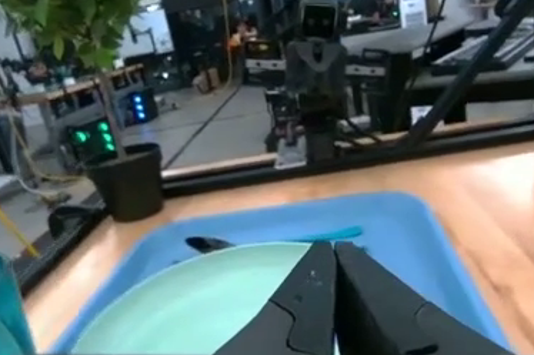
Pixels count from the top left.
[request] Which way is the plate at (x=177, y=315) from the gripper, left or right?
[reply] Left.
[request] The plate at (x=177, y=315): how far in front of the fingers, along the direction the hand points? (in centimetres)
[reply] 26.1 centimetres.
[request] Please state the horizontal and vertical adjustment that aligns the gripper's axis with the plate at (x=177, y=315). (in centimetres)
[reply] 11.2 centimetres to the left, 19.8 centimetres down.
